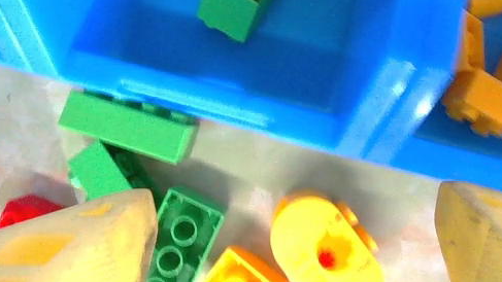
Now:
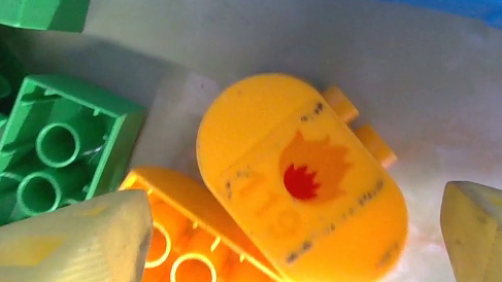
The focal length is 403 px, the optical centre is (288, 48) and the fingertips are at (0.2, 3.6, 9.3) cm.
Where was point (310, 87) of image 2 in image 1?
[334, 207]
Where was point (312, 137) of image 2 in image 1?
[334, 234]
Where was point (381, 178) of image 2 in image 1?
[370, 258]
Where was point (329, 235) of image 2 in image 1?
out of view
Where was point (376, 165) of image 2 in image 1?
[367, 251]
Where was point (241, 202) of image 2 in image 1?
[295, 270]
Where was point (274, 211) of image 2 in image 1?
[312, 275]
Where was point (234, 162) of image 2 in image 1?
[292, 247]
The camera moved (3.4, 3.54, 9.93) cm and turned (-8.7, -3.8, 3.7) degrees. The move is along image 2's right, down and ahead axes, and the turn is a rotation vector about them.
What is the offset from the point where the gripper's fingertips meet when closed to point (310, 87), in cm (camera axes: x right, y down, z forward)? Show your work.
In image 1: (334, 207)
Lens distortion: small
With the camera's turn undone = (334, 207) rotated by (8.7, 3.8, -3.7) degrees = (367, 137)
Shift in x = 367 − 310 = 57 px
Pixels from centre = 367 − 288 = 79 px
Depth = (focal length × move right − pixels from centre × move ahead) ÷ shift = (403 × 3.4 − 79 × 9.93) ÷ 57 = (1370.2 − 784.47) ÷ 57 = 585.73 ÷ 57 = 10.3 cm
Right of the camera = (x − centre x) × depth ÷ focal length = (310 − 288) × 10.3 ÷ 403 = 0.6 cm
Down from the camera = (y − centre y) × depth ÷ focal length = (87 − 48) × 10.3 ÷ 403 = 1.0 cm
From the fingertips = (right, down, depth) − fingertips = (0.6, 1.0, 10.3) − (0.2, 3.6, 9.3) = (0.4, -2.6, 1.0) cm
Is that point where the fingertips would close? no
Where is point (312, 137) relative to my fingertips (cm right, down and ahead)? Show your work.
In image 1: (334, 234)
Lens distortion: small
With the camera's turn undone = (334, 234) rotated by (8.7, 3.8, -3.7) degrees = (368, 162)
Shift in x = 368 − 312 = 56 px
Pixels from centre = 368 − 288 = 80 px
Depth = (focal length × move right − pixels from centre × move ahead) ÷ shift = (403 × 3.4 − 80 × 9.93) ÷ 56 = (1370.2 − 794.4) ÷ 56 = 575.8 ÷ 56 = 10.3 cm
Right of the camera = (x − centre x) × depth ÷ focal length = (312 − 288) × 10.3 ÷ 403 = 0.6 cm
Down from the camera = (y − centre y) × depth ÷ focal length = (137 − 48) × 10.3 ÷ 403 = 2.3 cm
From the fingertips = (right, down, depth) − fingertips = (0.6, 2.3, 10.3) − (0.2, 3.6, 9.3) = (0.4, -1.3, 1.0) cm
Is that point where the fingertips would close? maybe
